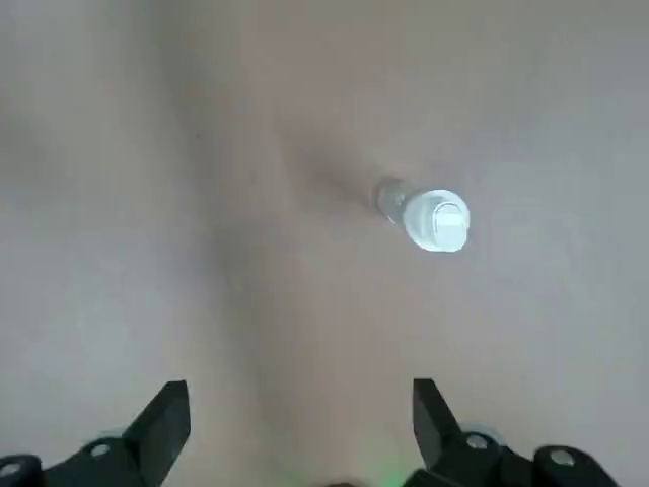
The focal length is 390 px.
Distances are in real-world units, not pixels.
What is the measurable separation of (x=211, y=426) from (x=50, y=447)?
11.49 inches

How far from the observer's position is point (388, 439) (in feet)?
2.215

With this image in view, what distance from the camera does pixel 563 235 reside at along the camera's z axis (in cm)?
60.0

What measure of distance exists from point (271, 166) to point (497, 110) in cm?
33.9

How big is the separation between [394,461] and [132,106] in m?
0.717

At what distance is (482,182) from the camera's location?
585mm

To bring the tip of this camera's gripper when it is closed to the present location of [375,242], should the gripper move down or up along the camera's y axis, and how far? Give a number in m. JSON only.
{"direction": "up", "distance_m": 0.058}

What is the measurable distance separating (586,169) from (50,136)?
800mm

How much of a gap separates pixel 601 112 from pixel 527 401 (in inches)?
18.48

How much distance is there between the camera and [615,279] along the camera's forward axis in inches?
24.12

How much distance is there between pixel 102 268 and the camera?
62.0 centimetres

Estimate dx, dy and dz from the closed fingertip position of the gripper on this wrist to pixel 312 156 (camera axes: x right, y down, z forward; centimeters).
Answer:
(-1.1, -18.5, 42.5)

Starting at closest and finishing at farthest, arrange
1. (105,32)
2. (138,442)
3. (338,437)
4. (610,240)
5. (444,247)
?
(138,442), (444,247), (105,32), (610,240), (338,437)

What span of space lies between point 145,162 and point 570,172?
635 mm

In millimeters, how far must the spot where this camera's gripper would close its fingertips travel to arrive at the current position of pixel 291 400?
550

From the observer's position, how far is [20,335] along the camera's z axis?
0.645 m

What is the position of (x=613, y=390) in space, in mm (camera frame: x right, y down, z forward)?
(480, 242, 651)

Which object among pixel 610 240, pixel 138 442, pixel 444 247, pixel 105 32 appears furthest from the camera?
pixel 610 240

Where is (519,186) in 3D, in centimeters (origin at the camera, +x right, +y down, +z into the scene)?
(29.1, -8.9, 58.6)

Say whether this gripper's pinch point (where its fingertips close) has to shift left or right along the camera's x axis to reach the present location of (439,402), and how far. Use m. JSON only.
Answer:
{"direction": "right", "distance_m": 0.043}

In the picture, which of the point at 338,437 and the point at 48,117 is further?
the point at 338,437

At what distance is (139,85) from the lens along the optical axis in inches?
22.19

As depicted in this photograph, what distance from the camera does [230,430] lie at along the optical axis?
67.6cm

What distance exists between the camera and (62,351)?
2.132 ft

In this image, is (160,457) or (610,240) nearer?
(160,457)

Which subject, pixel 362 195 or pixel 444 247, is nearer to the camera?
pixel 444 247

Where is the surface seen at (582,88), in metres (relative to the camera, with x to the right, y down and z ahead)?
(0.367, -0.224, 0.557)
